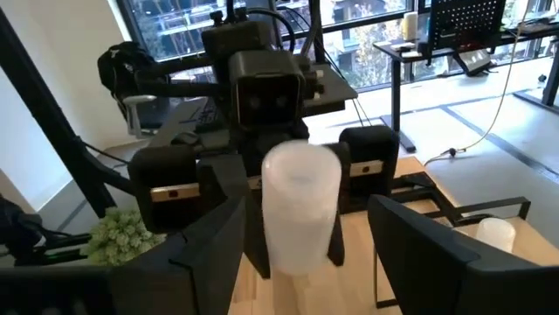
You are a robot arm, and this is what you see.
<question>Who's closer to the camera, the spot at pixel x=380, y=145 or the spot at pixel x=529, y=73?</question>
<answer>spot at pixel x=380, y=145</answer>
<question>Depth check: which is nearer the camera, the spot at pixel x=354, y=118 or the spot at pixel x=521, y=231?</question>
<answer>spot at pixel x=521, y=231</answer>
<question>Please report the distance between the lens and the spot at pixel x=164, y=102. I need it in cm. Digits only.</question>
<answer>250</answer>
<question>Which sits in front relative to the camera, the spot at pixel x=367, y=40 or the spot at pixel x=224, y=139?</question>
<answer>spot at pixel x=224, y=139</answer>
